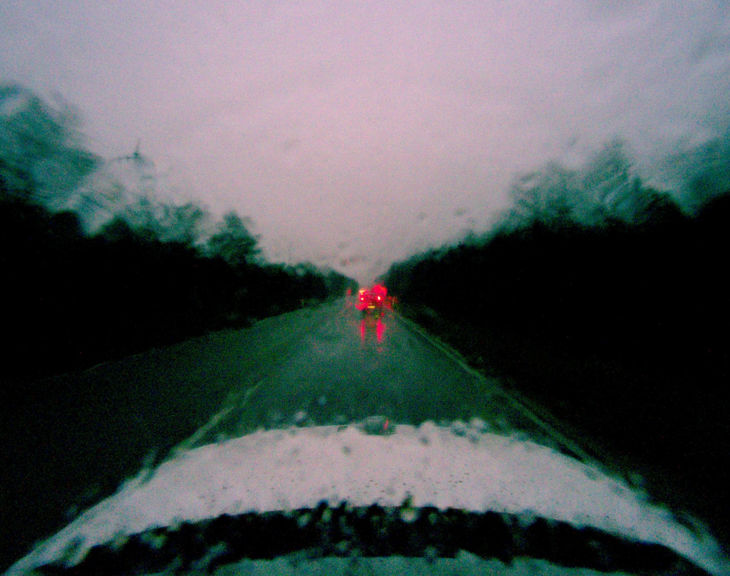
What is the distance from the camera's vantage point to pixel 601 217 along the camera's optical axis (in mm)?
18050

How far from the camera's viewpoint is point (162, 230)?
2322cm

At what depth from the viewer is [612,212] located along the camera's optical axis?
1967 cm

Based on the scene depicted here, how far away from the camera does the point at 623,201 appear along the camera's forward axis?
62.4 feet

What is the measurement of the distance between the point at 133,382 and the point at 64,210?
10818mm

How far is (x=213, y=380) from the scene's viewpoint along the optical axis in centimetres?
624

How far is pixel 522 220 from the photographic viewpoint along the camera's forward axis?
19350mm

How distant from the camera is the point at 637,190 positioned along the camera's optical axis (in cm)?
1865

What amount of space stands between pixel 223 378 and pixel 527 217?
18.0m

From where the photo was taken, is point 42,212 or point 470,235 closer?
point 42,212

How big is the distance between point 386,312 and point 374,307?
2.83 ft

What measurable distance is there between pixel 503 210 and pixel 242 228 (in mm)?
28502

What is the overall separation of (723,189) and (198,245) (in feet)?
76.0

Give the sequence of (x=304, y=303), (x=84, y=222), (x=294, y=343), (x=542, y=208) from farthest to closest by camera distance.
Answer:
(x=304, y=303)
(x=542, y=208)
(x=84, y=222)
(x=294, y=343)

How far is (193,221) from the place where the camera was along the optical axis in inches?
1014

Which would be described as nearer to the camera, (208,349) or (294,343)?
(208,349)

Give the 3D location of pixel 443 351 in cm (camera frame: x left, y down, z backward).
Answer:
(-200, 161, -918)

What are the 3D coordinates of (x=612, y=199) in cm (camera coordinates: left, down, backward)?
(-1337, -470, -1953)

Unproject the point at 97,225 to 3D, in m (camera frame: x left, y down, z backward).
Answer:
(10.68, -2.46, -14.22)

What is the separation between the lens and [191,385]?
19.4 feet

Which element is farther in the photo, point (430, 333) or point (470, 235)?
point (470, 235)

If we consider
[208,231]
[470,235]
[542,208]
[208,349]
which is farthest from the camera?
[470,235]

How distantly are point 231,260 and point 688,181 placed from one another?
30.0m
